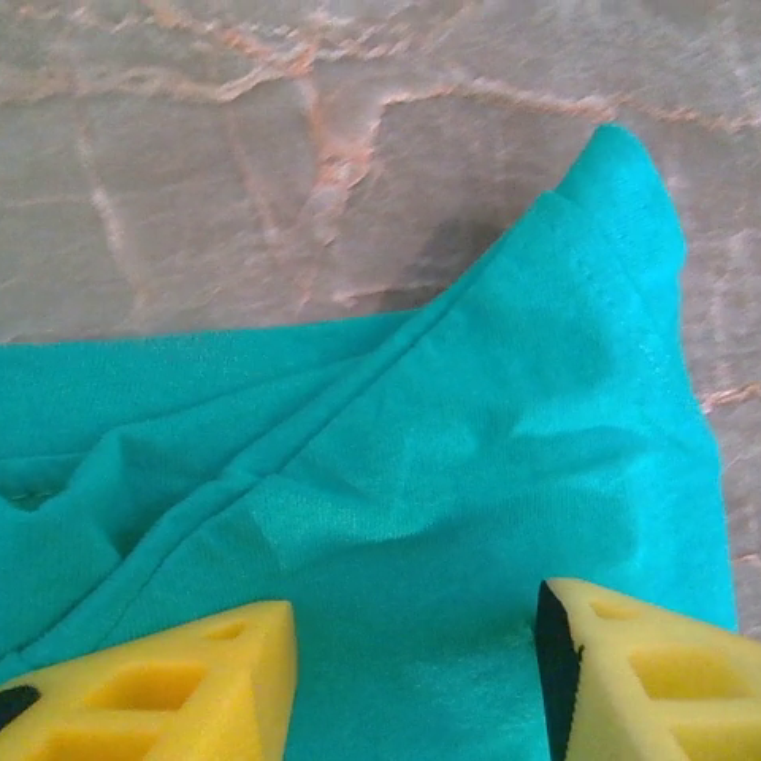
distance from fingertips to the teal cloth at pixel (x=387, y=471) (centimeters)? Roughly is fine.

2

